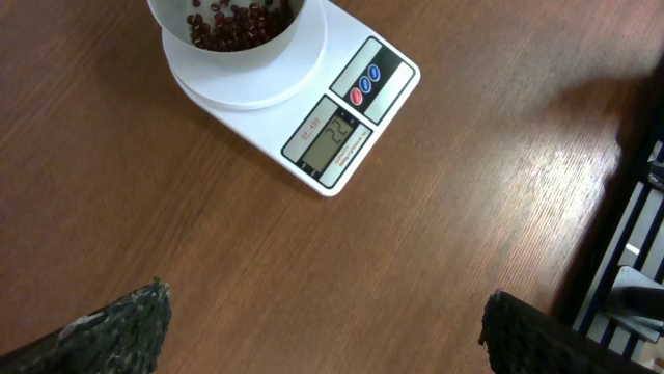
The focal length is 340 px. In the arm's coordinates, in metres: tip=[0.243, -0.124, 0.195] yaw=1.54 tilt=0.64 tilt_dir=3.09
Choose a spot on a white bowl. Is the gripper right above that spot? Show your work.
White bowl: pixel (273, 47)
Where the gripper would land: (328, 269)
Error right in the picture ≈ -0.042 m
Error up in the picture ≈ 0.165 m
Picture right, in the arm's axes = (cos(yaw), sin(yaw)) = (cos(1.54), sin(1.54)) = (0.031, 1.000)
Picture up, in the arm's axes = (-sin(yaw), cos(yaw)) = (-1.000, 0.031)
Move = error right × picture right + error up × picture up = -0.042 × (0.031, 1.000) + 0.165 × (-1.000, 0.031) = (-0.166, -0.037) m
Goal = tip + move = (0.243, -0.124) + (-0.166, -0.037) = (0.077, -0.161) m
Distance to move = √((-0.166)² + (-0.037)²) = 0.170 m
Lined up (within 0.02 m)? 0.170 ≥ 0.02, so no
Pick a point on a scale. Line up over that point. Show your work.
Scale: pixel (309, 105)
Where the gripper would land: (328, 269)
Error right in the picture ≈ -0.017 m
Error up in the picture ≈ 0.144 m
Picture right, in the arm's axes = (cos(yaw), sin(yaw)) = (cos(1.54), sin(1.54)) = (0.031, 1.000)
Picture up, in the arm's axes = (-sin(yaw), cos(yaw)) = (-1.000, 0.031)
Move = error right × picture right + error up × picture up = -0.017 × (0.031, 1.000) + 0.144 × (-1.000, 0.031) = (-0.145, -0.013) m
Goal = tip + move = (0.243, -0.124) + (-0.145, -0.013) = (0.098, -0.137) m
Distance to move = √((-0.145)² + (-0.013)²) = 0.146 m
Lined up before moving (within 0.02 m)? 0.146 ≥ 0.02, so no
